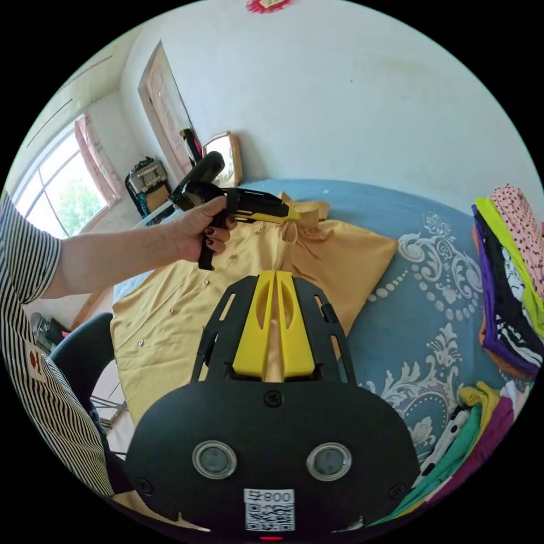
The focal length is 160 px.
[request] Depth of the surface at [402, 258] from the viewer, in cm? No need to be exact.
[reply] 29 cm
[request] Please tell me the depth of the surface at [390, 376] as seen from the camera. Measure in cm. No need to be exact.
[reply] 17 cm
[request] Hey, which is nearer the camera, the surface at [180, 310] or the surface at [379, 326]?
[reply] the surface at [379, 326]
